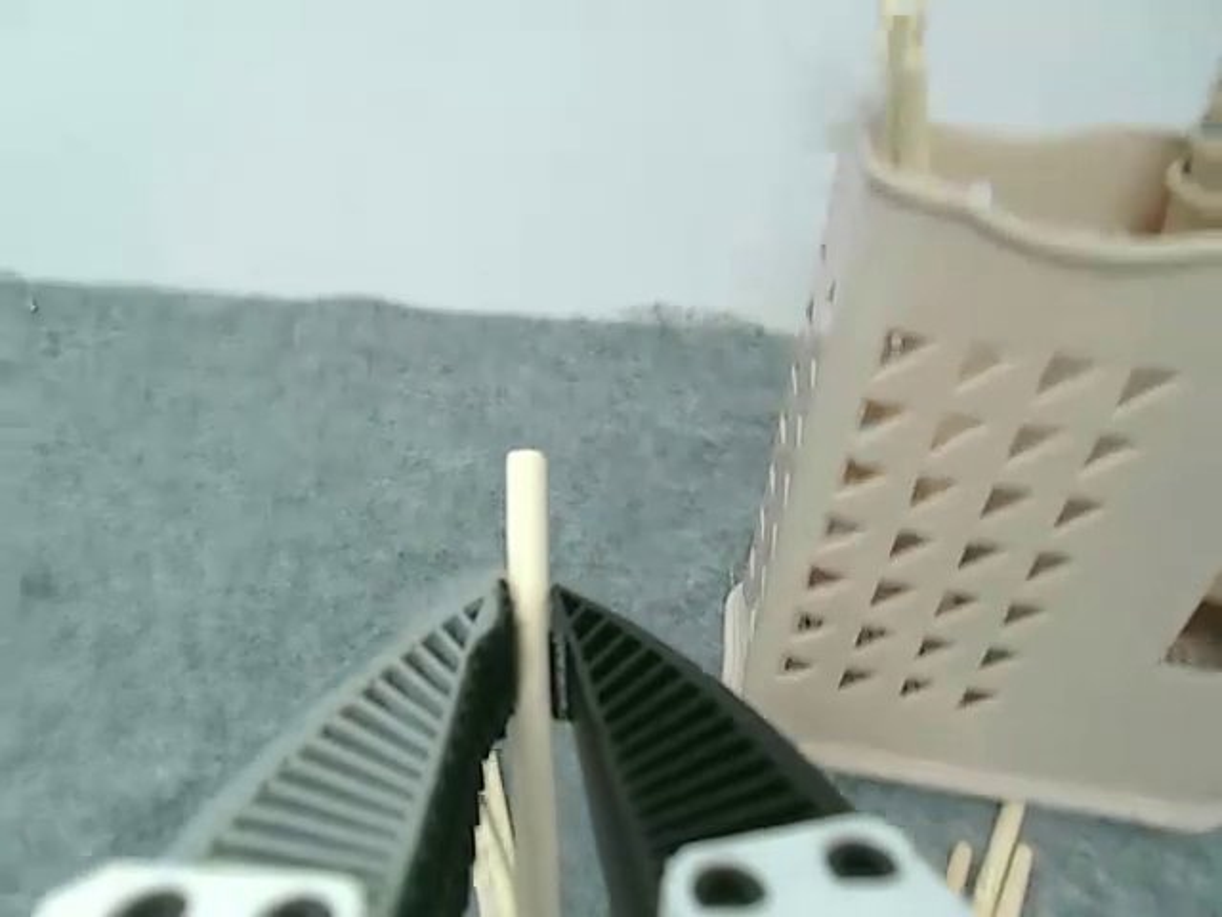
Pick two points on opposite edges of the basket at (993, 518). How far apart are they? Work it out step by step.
True span ≈ 17.3 cm
Edges: (962, 790), (1068, 136)
Span in the image = √((1068 - 962)² + (790 - 136)²) = 663 px
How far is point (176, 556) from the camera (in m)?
0.286
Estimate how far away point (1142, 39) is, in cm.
36.1
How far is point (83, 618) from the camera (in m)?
0.264
